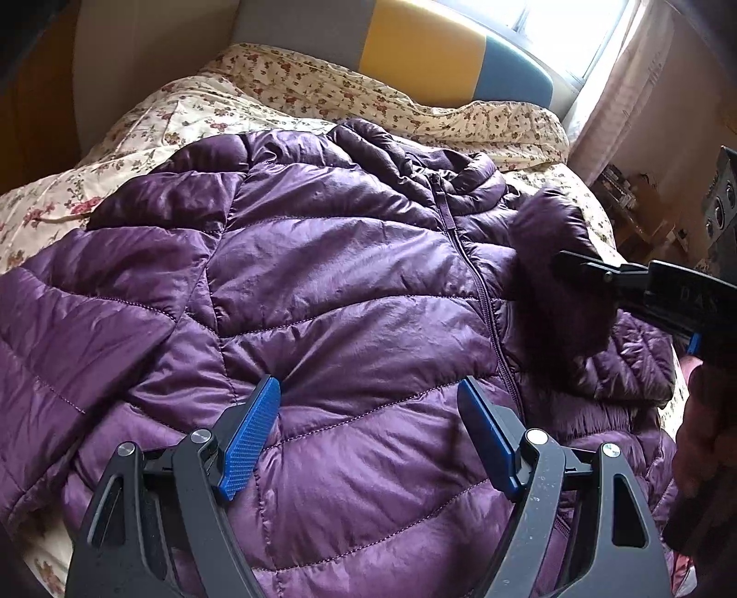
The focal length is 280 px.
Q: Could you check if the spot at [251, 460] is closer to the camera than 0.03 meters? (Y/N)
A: N
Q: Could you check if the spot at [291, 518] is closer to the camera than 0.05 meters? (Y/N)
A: N
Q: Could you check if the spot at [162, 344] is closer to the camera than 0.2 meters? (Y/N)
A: Y
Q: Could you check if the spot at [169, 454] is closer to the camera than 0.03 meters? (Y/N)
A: N
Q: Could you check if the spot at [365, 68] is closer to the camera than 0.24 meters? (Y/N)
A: N
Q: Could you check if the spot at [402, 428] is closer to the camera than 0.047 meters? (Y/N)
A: N
